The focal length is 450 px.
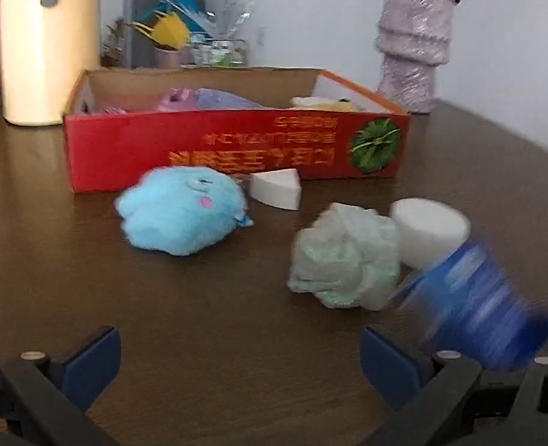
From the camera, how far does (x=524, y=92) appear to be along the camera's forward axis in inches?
29.17

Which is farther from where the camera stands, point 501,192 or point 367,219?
point 501,192

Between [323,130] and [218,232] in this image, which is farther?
[323,130]

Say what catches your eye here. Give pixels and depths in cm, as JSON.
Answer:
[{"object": "table", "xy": [5, 288], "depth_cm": 24.4}]

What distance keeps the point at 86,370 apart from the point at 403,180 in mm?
406

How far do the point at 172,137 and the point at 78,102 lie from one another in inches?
4.74

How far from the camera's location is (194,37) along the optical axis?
2.359 metres

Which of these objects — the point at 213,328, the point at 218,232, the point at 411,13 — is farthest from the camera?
the point at 411,13

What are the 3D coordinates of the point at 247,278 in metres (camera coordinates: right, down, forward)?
(-0.016, 0.035, 0.285)

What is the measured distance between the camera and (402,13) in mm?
682

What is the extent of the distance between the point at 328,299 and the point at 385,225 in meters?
0.055

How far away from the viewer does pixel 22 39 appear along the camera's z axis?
464 millimetres

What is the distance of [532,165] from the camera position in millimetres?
584

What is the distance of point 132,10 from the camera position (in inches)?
108.77

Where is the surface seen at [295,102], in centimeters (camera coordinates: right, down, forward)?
(2.7, -14.4, 52.7)

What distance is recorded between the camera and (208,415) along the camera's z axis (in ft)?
0.621

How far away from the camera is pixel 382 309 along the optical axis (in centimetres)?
26.8

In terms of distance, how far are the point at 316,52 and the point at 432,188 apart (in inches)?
48.25
